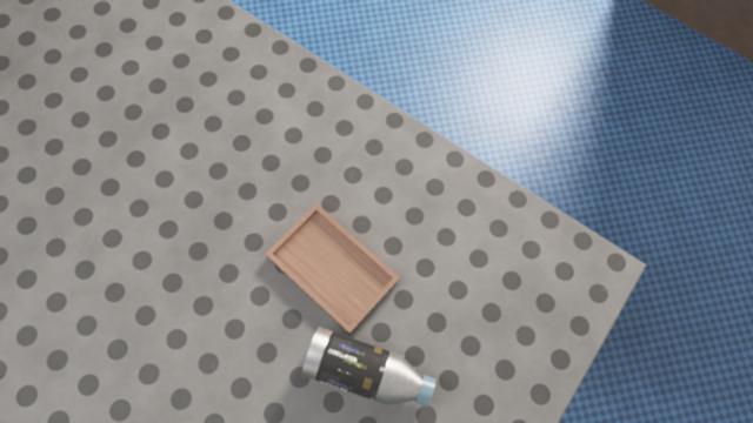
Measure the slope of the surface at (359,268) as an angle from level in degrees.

Approx. 0°

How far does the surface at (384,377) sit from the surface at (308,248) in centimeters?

Approx. 18 cm

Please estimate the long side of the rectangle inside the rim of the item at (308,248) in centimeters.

Approx. 12 cm

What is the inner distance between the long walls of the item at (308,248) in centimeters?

Approx. 7 cm

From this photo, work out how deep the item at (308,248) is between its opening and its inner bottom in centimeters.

Approx. 1 cm

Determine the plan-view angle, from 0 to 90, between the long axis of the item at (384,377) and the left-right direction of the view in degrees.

Approx. 18°

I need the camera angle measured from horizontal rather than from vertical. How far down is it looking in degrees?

Approx. 72°

